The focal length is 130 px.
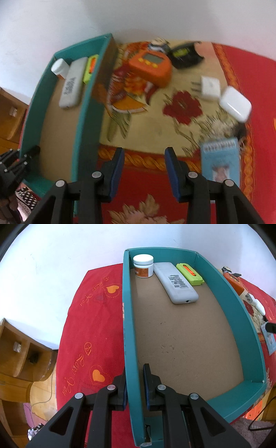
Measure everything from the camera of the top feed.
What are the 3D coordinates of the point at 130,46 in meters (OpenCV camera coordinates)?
(-0.019, -0.153, 0.267)

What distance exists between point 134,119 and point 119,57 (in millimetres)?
148

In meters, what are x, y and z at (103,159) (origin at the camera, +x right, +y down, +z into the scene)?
(-0.055, 0.074, 0.183)

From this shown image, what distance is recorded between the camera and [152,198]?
145 millimetres

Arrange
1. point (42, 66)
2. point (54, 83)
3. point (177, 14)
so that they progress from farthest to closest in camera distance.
1. point (42, 66)
2. point (54, 83)
3. point (177, 14)

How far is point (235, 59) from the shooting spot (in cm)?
19.4

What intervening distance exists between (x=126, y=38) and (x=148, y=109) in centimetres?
18.7

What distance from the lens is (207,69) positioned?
19.9cm

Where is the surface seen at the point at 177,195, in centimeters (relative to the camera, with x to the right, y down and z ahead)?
(2.4, 5.1, 6.3)

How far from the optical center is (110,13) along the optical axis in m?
0.201

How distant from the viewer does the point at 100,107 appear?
0.666 feet

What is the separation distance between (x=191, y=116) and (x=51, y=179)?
29.0 centimetres

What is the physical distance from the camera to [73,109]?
0.767 feet

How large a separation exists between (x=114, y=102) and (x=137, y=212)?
0.594 feet

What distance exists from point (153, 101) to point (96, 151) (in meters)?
0.120

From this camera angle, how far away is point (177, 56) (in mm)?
217

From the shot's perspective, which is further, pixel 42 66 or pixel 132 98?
pixel 42 66

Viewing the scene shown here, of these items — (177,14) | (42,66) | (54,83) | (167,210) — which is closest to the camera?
(167,210)

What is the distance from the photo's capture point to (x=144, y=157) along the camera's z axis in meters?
0.171

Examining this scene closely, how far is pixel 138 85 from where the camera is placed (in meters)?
0.218

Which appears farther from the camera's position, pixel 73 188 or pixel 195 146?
pixel 195 146

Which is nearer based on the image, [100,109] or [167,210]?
[167,210]

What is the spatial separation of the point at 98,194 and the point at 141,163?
4.44 inches
